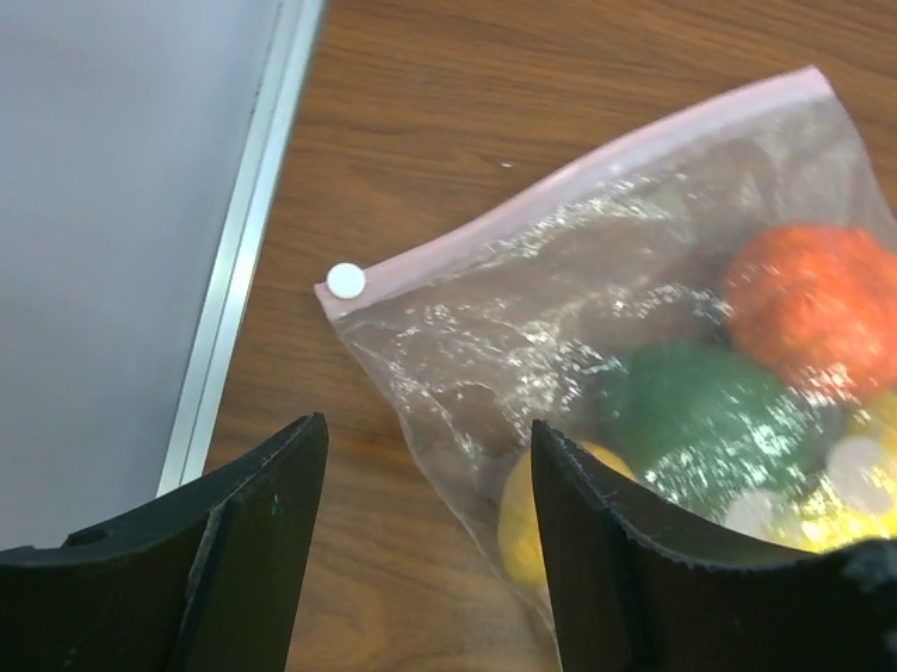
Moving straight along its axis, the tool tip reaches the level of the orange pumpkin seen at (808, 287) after 0.07 m.
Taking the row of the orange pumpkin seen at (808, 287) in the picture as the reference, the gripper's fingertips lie below it.
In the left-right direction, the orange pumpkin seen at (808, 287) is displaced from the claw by 0.14 m to the right.
